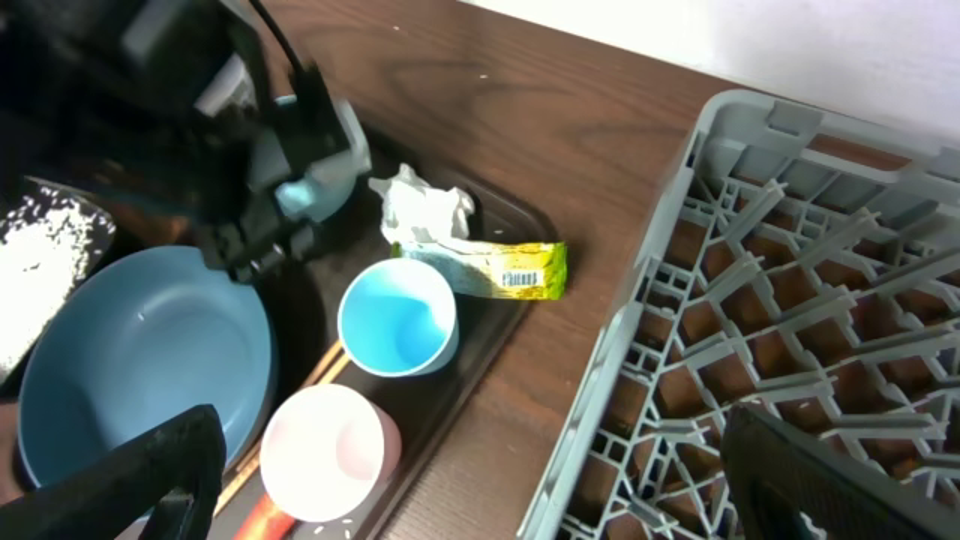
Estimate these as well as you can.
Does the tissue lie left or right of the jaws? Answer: Left.
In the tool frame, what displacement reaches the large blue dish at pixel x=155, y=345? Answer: 27.8 centimeters left, 16.3 centimeters down, 27.6 centimeters forward.
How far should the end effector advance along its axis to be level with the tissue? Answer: 30.6 centimeters.
